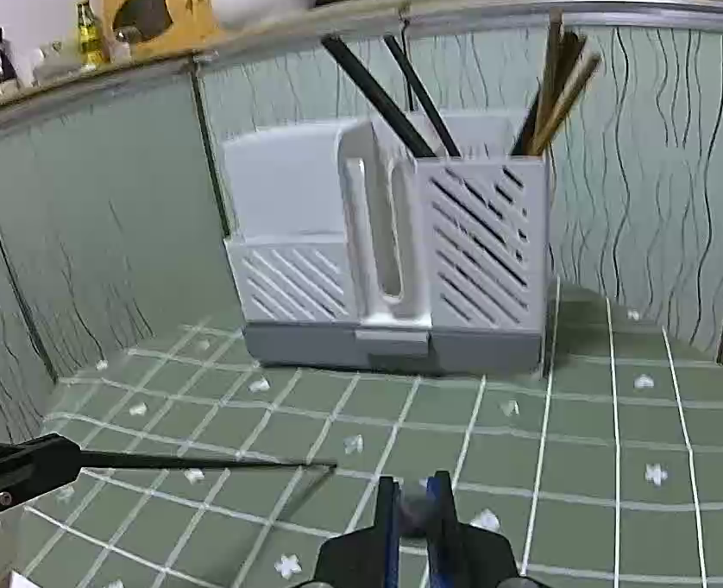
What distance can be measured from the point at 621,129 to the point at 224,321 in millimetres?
501

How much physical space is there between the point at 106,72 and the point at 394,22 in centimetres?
48.2

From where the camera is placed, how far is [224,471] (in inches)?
12.87

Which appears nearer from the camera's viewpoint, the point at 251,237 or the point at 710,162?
the point at 251,237

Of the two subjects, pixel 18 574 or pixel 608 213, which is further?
pixel 608 213

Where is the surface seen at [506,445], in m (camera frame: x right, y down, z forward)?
(0.089, 0.092, 0.310)

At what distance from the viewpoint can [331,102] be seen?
782 millimetres

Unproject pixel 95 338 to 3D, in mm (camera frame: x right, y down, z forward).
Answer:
(-459, 64, 830)

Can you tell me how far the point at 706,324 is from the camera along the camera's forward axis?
58.3cm

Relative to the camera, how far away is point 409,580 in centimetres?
23.4

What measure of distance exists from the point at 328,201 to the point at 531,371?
0.19m

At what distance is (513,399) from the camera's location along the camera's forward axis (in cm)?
35.0

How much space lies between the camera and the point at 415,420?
345mm

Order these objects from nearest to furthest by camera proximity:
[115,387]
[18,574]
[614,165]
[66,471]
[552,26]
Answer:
[66,471] < [552,26] < [18,574] < [115,387] < [614,165]

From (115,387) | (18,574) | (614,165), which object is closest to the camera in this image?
(18,574)

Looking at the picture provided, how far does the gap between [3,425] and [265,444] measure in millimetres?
621

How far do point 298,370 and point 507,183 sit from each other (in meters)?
0.22

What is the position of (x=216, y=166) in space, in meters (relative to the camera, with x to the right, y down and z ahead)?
(-0.283, -0.252, 0.988)

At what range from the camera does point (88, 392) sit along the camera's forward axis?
0.44 metres

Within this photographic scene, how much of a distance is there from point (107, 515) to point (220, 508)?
3.39 inches

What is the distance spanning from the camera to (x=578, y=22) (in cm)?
53.4

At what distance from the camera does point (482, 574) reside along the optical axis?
3.19 inches

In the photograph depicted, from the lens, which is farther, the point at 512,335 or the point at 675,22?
the point at 675,22
